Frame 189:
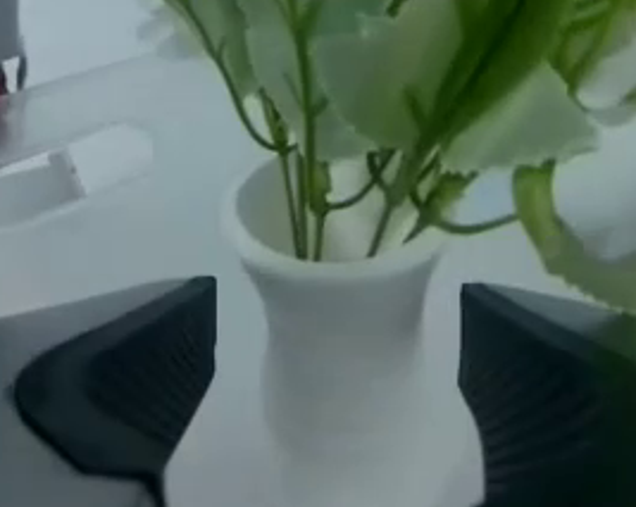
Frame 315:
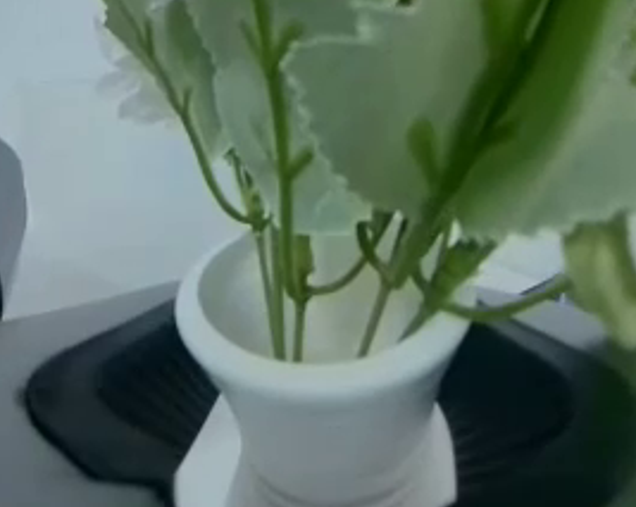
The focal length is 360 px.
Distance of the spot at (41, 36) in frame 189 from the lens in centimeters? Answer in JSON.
{"estimate_cm": 39.3}
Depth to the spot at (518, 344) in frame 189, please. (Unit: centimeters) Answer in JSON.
{"estimate_cm": 6.6}
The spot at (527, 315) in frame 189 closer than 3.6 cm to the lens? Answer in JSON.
{"estimate": false}
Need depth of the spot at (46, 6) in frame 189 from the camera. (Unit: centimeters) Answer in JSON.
{"estimate_cm": 36.1}
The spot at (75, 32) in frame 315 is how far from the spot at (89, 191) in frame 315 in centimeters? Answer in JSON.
{"estimate_cm": 46.6}
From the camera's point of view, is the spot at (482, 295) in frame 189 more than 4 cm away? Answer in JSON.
{"estimate": true}
